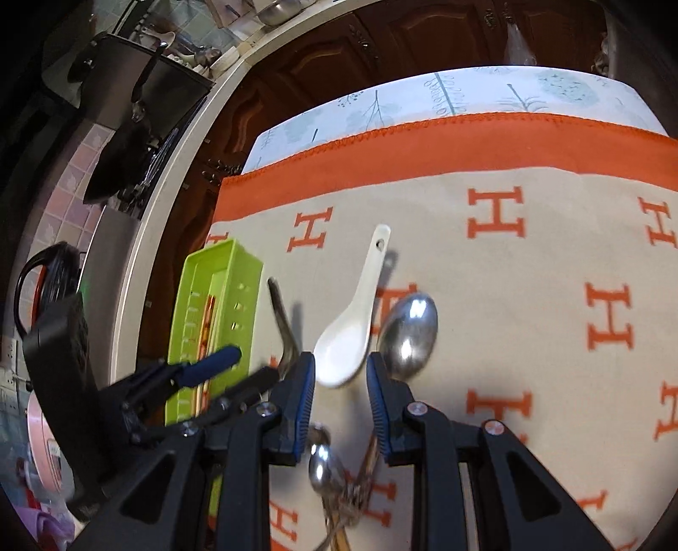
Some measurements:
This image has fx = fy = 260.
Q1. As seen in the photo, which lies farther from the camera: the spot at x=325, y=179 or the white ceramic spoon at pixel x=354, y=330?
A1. The spot at x=325, y=179, by depth.

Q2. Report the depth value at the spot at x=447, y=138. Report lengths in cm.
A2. Maybe 20.1 cm.

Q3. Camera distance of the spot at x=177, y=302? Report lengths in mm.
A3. About 286 mm.

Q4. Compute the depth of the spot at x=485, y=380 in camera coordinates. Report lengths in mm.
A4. It's 143 mm away.

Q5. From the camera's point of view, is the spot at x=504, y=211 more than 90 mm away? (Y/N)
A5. Y

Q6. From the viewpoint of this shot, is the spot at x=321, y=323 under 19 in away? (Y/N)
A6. Y

